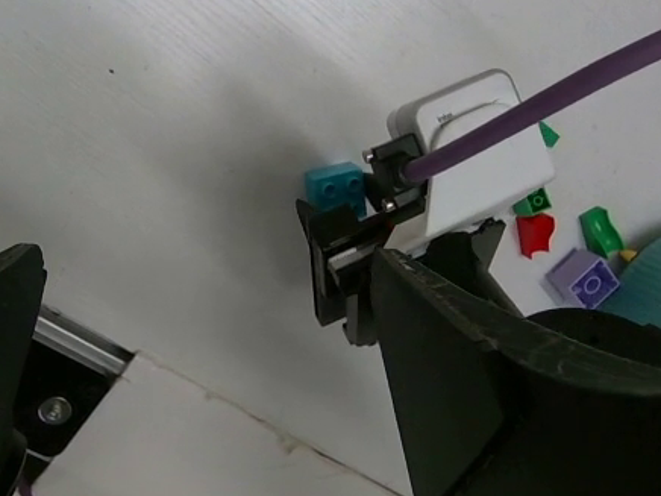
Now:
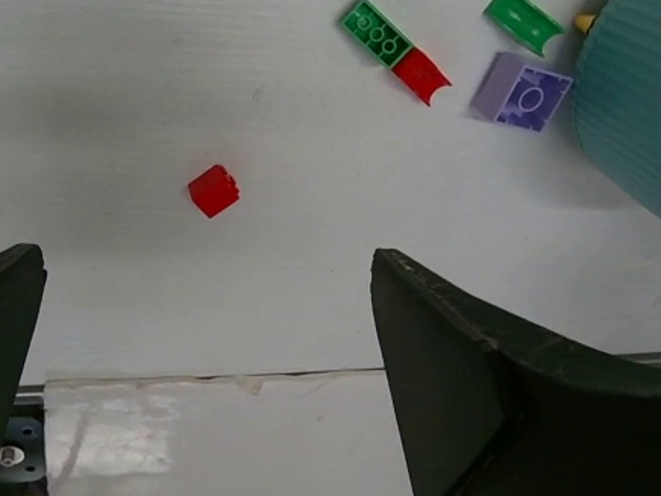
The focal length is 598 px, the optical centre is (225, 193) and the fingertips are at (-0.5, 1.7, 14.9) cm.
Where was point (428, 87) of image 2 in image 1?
[533, 246]
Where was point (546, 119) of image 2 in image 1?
[595, 304]
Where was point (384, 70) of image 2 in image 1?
[514, 217]
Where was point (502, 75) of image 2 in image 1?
[577, 262]
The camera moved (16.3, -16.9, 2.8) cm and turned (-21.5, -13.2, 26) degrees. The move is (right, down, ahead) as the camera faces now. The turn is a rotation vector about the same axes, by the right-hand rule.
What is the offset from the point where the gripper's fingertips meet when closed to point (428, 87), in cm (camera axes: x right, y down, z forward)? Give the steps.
In image 1: (533, 246)
Lens distortion: small
Without the rotation = (533, 246) rotated by (21.5, 13.2, -26) degrees = (704, -209)
Shift in y = -209 - 87 = -296 px
Pixels from centre = -209 - 193 = -402 px
Depth = (focal length * move down - pixels from centre * move ahead) / shift = (598 * (-16.9) - (-402) * 2.8) / (-296) = (-10106.2 - (-1125.6)) / (-296) = -8980.6 / (-296) = 30.3 cm
Right of the camera = (x - centre x) * depth / focal length = (428 - 225) * 30.3 / 598 = 10.3 cm
Down from the camera = (y - centre y) * depth / focal length = (87 - 193) * 30.3 / 598 = -5.4 cm
From the fingertips = (right, down, depth) - fingertips = (10.3, -5.4, 30.3) - (-0.5, 1.7, 14.9) = (10.8, -7.1, 15.4) cm
Is that point where the fingertips would close? no
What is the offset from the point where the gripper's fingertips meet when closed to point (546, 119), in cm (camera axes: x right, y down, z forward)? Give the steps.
In image 1: (595, 304)
Lens distortion: small
Without the rotation = (595, 304) rotated by (21.5, 13.2, -26) degrees = (810, -179)
Shift in y = -179 - 119 = -298 px
Pixels from centre = -179 - 193 = -372 px
Depth = (focal length * move down - pixels from centre * move ahead) / shift = (598 * (-16.9) - (-372) * 2.8) / (-298) = (-10106.2 - (-1041.6)) / (-298) = -9064.6 / (-298) = 30.4 cm
Right of the camera ≈ 16.5 cm
Down from the camera ≈ -3.8 cm
From the fingertips = (right, down, depth) - fingertips = (16.5, -3.8, 30.4) - (-0.5, 1.7, 14.9) = (17.0, -5.5, 15.5) cm
Is that point where the fingertips would close? no
